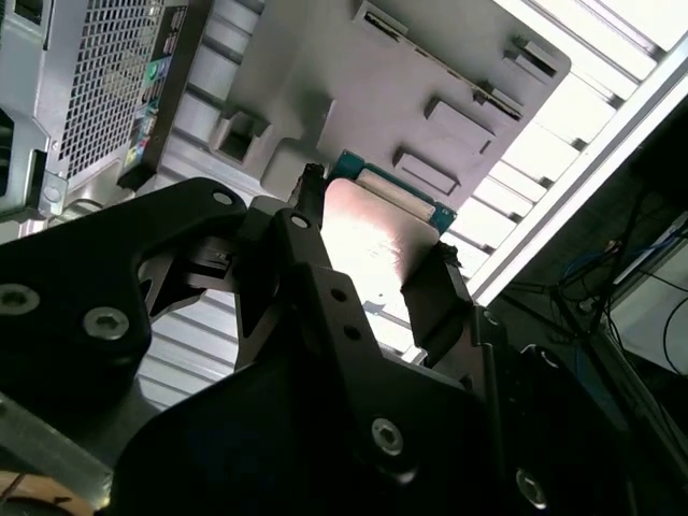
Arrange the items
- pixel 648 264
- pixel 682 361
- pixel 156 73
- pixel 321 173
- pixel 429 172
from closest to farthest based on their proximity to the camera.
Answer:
pixel 321 173
pixel 156 73
pixel 429 172
pixel 648 264
pixel 682 361

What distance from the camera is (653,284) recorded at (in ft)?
4.102

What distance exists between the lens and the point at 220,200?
0.106 m

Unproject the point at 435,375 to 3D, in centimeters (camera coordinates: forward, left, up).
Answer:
(9.0, -2.0, -2.5)

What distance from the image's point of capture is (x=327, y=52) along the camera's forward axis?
319mm

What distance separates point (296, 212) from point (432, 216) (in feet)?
0.167

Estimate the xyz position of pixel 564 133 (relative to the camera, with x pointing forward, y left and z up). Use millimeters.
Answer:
(349, -184, 101)

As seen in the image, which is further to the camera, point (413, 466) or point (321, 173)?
point (321, 173)

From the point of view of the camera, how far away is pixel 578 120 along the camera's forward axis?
342mm

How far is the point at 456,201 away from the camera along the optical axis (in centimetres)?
37.8

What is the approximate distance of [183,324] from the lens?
18.84 inches

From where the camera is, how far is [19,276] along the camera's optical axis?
62 mm

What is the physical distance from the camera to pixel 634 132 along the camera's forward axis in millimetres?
346

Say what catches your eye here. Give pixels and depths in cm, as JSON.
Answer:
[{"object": "table", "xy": [542, 160], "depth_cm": 36.2}]

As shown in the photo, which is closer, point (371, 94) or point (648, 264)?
point (371, 94)

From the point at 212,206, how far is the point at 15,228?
0.186m

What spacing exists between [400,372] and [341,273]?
0.024 meters

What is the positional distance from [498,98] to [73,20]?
0.262m
